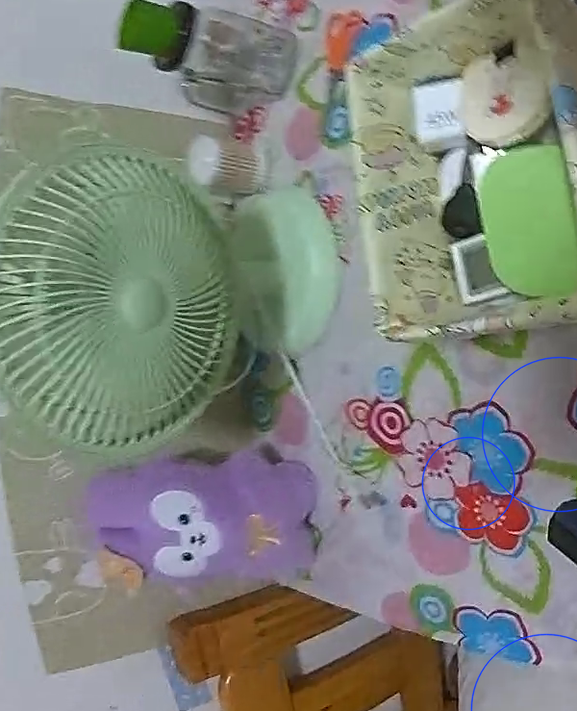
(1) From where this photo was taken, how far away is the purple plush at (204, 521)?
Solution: 21.4in
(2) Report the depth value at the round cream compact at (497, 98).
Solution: 12.9in
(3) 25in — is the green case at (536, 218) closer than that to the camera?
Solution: yes
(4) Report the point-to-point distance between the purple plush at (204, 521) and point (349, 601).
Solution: 6.8in
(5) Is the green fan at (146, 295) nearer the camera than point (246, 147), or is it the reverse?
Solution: the green fan at (146, 295)
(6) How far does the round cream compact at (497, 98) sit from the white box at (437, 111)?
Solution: 2.2in
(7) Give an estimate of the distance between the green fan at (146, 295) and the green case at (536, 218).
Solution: 9.9in
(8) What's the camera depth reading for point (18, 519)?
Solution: 20.7in
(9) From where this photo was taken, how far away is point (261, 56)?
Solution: 21.2in
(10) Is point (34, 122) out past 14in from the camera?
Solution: yes
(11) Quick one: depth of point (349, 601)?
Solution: 22.6in
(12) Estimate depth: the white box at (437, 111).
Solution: 14.8in
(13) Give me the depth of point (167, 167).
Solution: 16.4in
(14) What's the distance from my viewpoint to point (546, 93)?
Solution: 11.7in
